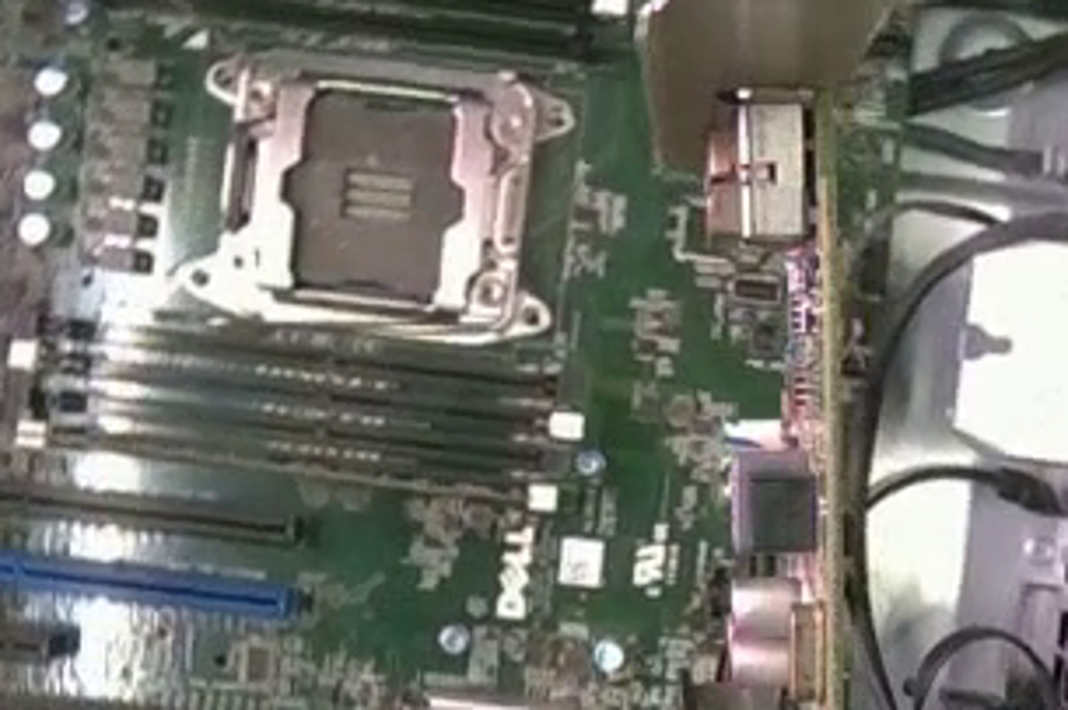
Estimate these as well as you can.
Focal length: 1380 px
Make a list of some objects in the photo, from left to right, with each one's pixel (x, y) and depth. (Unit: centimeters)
1. CPU socket: [379, 197]; 38.3 cm
2. black power cable: [1027, 491]; 39.7 cm

